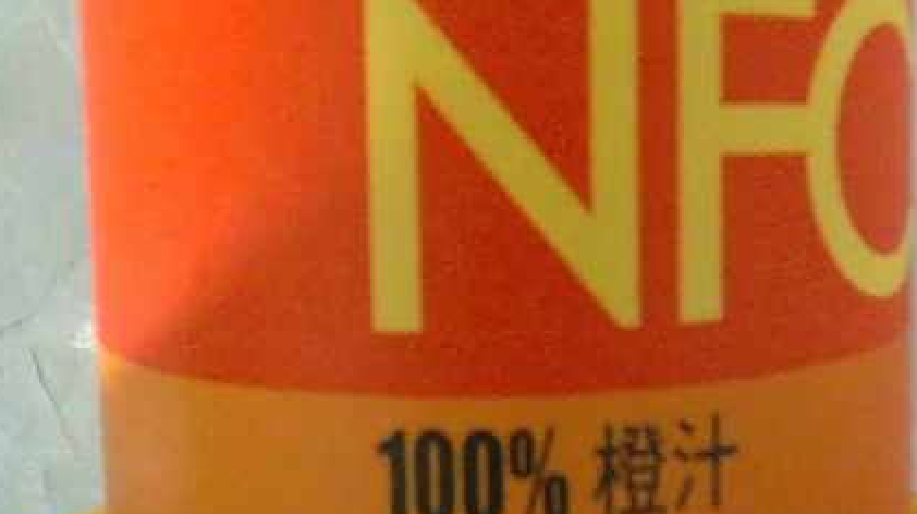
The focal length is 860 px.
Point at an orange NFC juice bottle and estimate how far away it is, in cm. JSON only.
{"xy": [499, 323], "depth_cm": 4.7}
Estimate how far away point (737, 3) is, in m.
0.050
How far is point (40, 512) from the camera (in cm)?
14.2
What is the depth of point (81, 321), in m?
0.138
